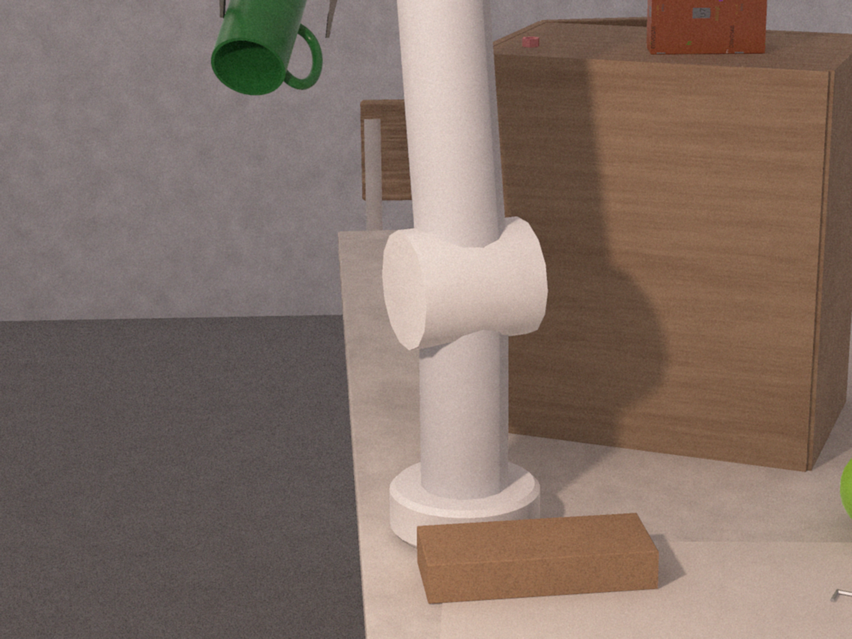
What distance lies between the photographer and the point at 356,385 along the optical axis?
5.346 ft

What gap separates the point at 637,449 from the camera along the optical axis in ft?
4.84

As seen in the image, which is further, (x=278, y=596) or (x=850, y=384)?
(x=278, y=596)

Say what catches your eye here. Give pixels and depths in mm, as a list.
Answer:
- nut (530, 42): 1447 mm

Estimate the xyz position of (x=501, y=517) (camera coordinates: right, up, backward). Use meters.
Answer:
(0.054, -0.141, -1.278)

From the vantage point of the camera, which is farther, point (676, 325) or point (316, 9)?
point (316, 9)

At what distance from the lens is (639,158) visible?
1.40 metres

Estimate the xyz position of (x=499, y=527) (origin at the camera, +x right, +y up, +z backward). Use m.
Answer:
(0.051, -0.146, -1.260)

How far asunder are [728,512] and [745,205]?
9.24 inches

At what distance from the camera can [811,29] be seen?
4.54 metres

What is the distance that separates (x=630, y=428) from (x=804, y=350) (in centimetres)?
16.1

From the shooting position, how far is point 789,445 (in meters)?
1.42

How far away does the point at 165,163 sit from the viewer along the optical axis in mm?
4601

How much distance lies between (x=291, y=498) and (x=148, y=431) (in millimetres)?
507

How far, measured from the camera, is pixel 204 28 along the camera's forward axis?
449.8cm

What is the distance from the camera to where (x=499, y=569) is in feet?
3.98

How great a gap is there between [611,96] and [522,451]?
0.30m

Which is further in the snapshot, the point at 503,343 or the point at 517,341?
the point at 517,341
